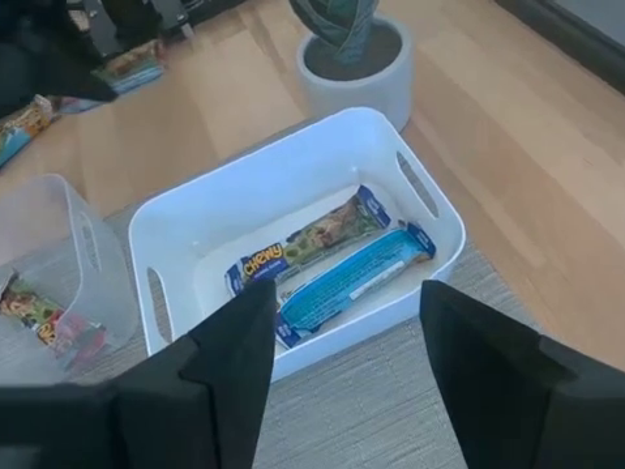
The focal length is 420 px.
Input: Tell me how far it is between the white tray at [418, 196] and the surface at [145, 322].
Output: I'd say 19.3 centimetres.
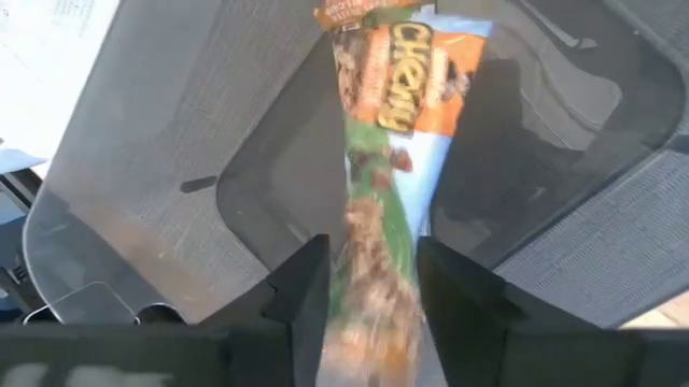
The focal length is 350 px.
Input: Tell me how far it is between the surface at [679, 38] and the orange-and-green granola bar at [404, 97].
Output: I'd say 9.8 centimetres.
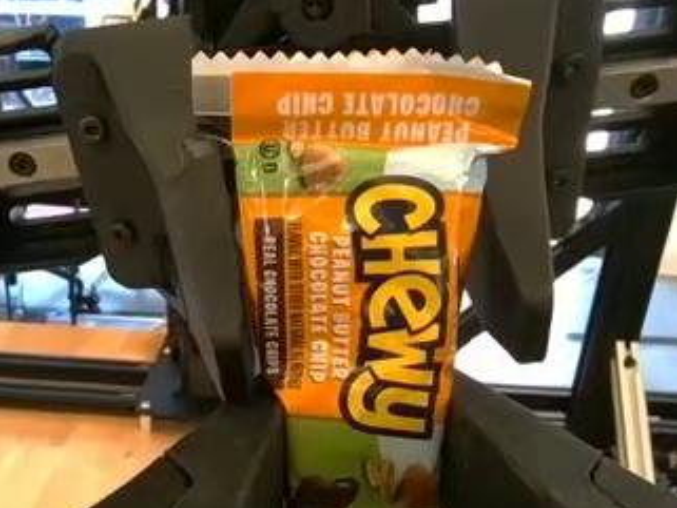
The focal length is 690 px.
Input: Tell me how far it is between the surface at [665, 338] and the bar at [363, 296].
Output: I'd say 301.8 centimetres.
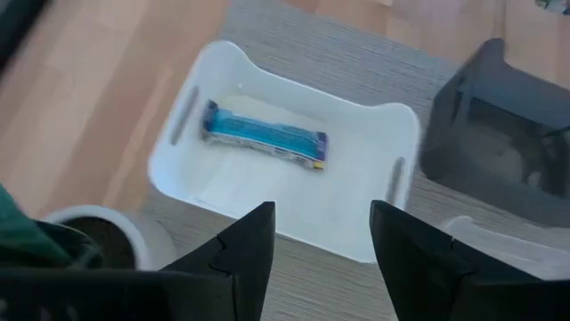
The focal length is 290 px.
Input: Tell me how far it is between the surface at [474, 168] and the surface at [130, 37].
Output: I'd say 38.3 centimetres.
